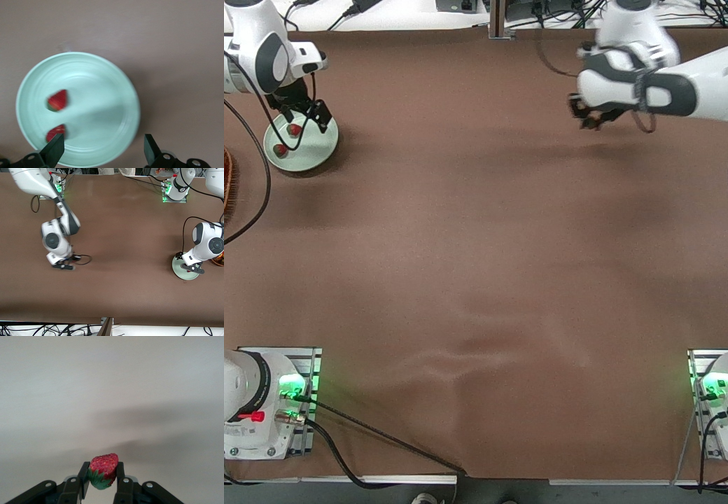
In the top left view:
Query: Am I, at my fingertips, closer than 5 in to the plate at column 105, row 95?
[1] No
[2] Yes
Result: [2]
